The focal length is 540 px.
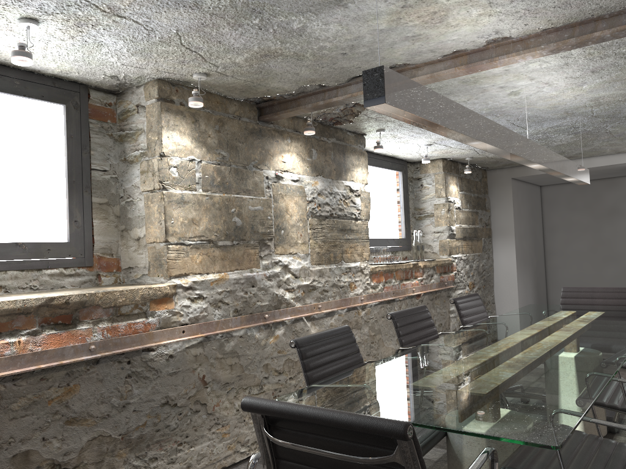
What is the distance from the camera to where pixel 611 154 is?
237 inches

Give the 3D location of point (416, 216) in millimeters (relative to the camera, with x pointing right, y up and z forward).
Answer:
(1140, 198, 5963)

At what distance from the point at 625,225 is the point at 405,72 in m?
5.66

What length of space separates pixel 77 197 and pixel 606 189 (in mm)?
6836

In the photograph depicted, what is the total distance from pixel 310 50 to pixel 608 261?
6285 millimetres

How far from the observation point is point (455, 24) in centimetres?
232

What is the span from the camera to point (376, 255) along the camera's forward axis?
4.71 m

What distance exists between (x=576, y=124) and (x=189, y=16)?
3497 millimetres

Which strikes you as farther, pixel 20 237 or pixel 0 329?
pixel 20 237

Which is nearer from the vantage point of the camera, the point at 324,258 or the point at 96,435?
the point at 96,435

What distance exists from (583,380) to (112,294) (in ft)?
6.52

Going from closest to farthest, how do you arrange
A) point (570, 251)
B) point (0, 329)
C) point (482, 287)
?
point (0, 329)
point (482, 287)
point (570, 251)

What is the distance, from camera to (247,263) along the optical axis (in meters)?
3.28

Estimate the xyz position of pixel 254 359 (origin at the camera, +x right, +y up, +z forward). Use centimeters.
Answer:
(-35, -75, 325)

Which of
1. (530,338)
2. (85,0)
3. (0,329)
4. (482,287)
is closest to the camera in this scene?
(85,0)

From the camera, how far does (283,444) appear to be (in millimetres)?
1316

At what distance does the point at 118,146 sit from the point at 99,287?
81cm

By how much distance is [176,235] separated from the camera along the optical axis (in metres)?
2.85

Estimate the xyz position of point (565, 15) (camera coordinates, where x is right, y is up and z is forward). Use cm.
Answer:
(106, 92, 228)

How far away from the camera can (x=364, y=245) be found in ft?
14.3

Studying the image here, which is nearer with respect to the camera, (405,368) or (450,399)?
(450,399)

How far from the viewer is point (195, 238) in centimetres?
296

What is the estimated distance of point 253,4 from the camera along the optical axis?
2.05 meters
